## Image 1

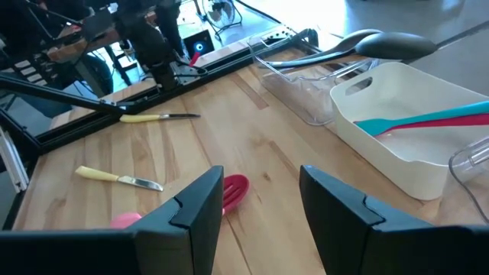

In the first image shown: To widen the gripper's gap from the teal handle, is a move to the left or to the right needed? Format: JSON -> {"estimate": "left"}
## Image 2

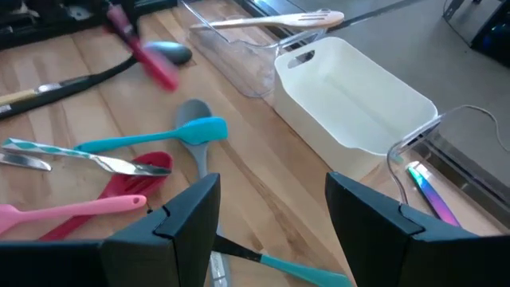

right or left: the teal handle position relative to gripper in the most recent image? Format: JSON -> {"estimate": "left"}
